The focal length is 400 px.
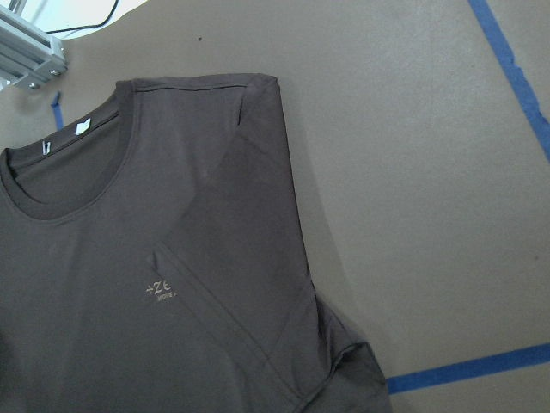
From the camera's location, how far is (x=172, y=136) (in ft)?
1.20

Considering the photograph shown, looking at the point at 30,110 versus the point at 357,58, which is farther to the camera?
the point at 30,110

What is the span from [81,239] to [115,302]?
7.7cm

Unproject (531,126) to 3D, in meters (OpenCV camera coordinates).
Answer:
(0.164, -0.051, 0.254)

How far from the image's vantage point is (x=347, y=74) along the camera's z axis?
1.020 ft

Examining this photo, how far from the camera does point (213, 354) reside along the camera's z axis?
30.7cm

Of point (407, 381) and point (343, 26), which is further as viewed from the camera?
point (343, 26)

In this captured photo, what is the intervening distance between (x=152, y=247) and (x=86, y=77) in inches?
8.40

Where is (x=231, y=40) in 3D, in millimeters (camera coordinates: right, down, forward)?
(-41, -151, 362)

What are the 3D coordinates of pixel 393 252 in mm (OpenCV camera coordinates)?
(80, 32, 272)

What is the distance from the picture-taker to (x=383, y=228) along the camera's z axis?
27.7 cm

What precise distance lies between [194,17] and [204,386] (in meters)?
0.33

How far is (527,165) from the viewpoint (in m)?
0.25

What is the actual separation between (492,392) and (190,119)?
30.7 centimetres

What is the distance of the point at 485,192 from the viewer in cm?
25.7

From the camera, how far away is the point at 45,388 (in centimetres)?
36.7

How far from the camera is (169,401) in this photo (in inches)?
12.37

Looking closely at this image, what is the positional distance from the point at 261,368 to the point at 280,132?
0.588 feet

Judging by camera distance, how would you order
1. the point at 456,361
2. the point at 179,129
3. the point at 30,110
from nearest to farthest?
the point at 456,361, the point at 179,129, the point at 30,110

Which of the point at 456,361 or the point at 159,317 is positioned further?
the point at 159,317

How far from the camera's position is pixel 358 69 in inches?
12.13

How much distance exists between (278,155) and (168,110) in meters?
0.13

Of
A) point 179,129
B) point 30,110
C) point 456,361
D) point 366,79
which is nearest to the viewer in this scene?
point 456,361
